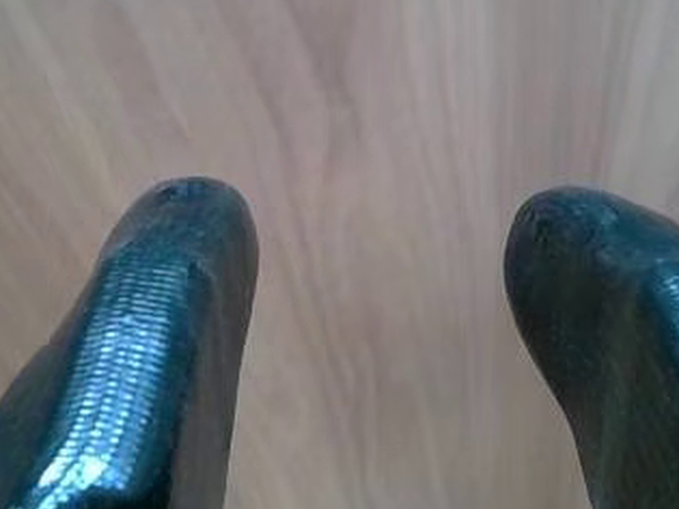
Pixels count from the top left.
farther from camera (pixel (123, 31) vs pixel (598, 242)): pixel (123, 31)
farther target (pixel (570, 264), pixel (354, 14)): pixel (354, 14)
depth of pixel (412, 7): 28.6 cm
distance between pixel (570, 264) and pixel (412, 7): 21.8 cm
